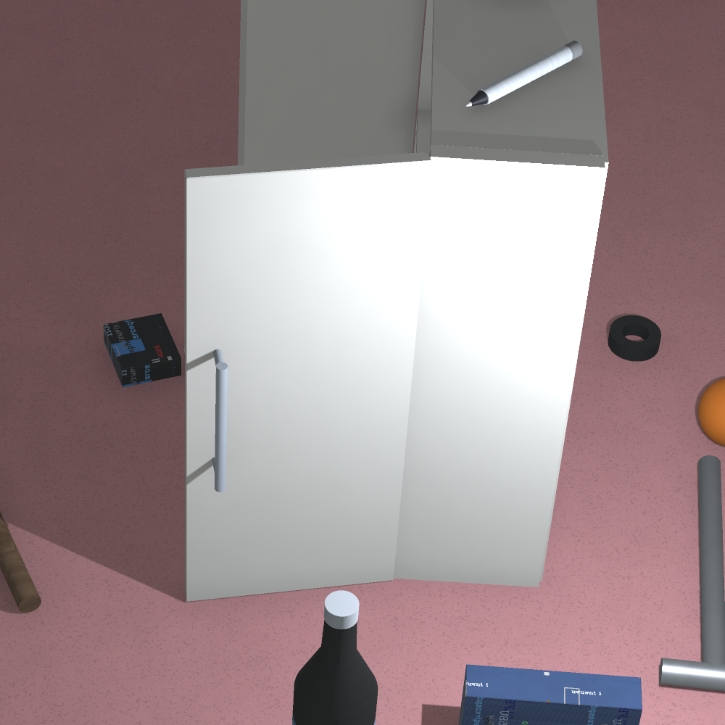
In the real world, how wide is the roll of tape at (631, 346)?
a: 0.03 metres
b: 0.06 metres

b

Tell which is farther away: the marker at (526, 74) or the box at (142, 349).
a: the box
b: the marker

a

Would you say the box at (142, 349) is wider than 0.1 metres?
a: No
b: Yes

a

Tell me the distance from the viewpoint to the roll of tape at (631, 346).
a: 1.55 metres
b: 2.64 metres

b

